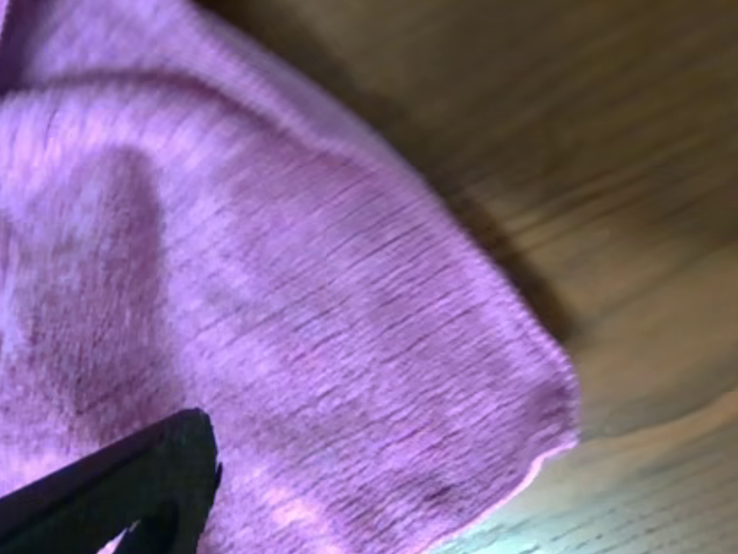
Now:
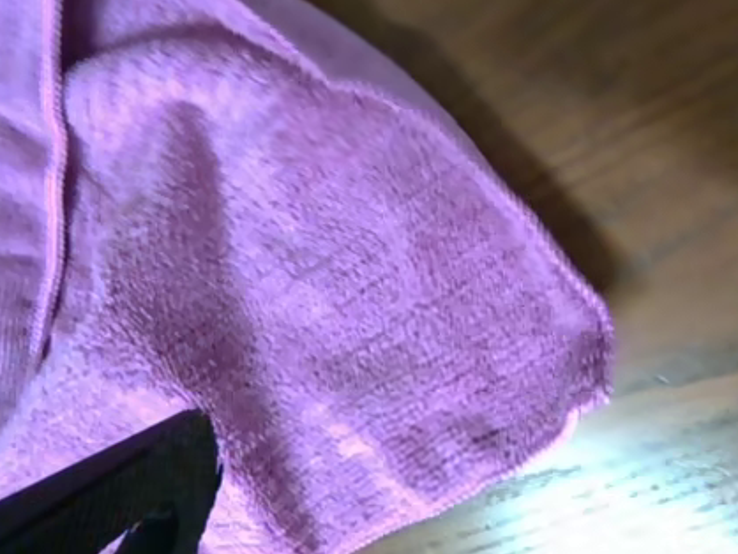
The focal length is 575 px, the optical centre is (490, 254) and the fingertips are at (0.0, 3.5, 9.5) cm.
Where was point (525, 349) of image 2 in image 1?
[480, 403]
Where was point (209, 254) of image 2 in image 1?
[142, 307]
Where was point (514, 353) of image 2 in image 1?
[469, 408]
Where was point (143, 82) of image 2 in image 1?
[86, 123]
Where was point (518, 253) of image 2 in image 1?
[478, 309]
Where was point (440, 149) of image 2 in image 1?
[408, 208]
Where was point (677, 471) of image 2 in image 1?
[619, 519]
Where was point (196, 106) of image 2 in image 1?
[144, 153]
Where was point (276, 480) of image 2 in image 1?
out of view
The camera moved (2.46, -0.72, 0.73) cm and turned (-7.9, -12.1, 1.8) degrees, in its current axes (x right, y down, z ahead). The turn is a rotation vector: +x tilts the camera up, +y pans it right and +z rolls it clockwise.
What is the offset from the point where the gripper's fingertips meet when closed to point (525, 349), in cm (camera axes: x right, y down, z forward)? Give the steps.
Same point in image 1: (480, 403)
Lens distortion: small
With the camera's turn undone = (480, 403) rotated by (7.9, 12.1, -1.8) degrees = (605, 321)
Parallax in x = 605 - 525 = 80 px
Pixels from centre = 605 - 490 = 115 px
Depth = (focal length × move right - pixels from centre × move ahead) / parallax = (575 × 2.46 - 115 × 0.73) / 80 = (1414.5 - 83.95) / 80 = 1330.55 / 80 = 16.6 cm
Right of the camera = (x - centre x) × depth / focal length = (525 - 490) × 16.6 / 575 = 1.0 cm
Down from the camera = (y - centre y) × depth / focal length = (349 - 254) × 16.6 / 575 = 2.7 cm
From the fingertips = (right, down, depth) - fingertips = (1.0, 2.7, 16.6) - (0.0, 3.5, 9.5) = (1.0, -0.8, 7.1) cm
Between the fingers? no
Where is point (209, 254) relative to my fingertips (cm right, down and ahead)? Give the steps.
Same point in image 1: (142, 307)
Lens distortion: small
With the camera's turn undone = (142, 307) rotated by (7.9, 12.1, -1.8) degrees = (293, 234)
Parallax in x = 293 - 209 = 84 px
Pixels from centre = 293 - 490 = -197 px
Depth = (focal length × move right - pixels from centre × move ahead) / parallax = (575 × 2.46 - (-197) × 0.73) / 84 = (1414.5 - (-143.81)) / 84 = 1558.31 / 84 = 18.6 cm
Right of the camera = (x - centre x) × depth / focal length = (209 - 490) × 18.6 / 575 = -9.1 cm
Down from the camera = (y - centre y) × depth / focal length = (254 - 254) × 18.6 / 575 = 0.0 cm
From the fingertips = (right, down, depth) - fingertips = (-9.1, 0.0, 18.6) - (0.0, 3.5, 9.5) = (-9.1, -3.5, 9.1) cm
Between the fingers? no
